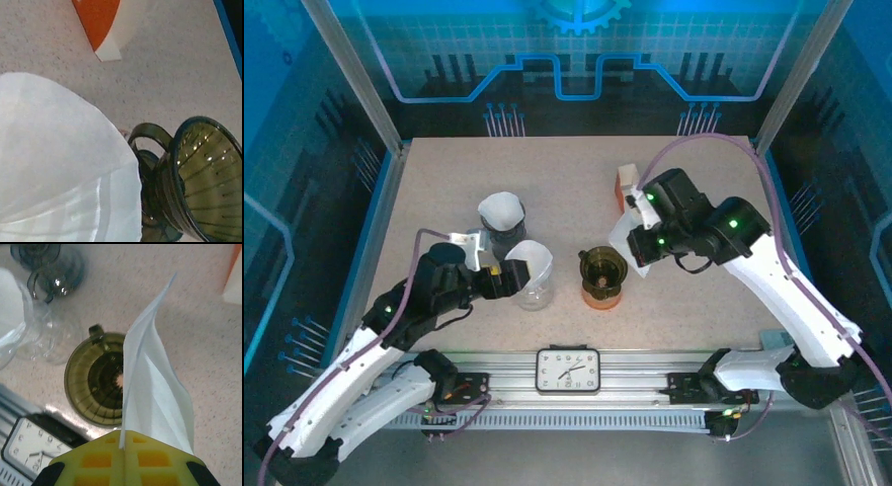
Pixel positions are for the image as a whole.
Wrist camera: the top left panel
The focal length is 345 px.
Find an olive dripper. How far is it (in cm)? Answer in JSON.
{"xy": [214, 186], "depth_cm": 30.3}
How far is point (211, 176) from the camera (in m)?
0.30
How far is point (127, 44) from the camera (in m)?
0.53
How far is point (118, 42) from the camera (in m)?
0.47
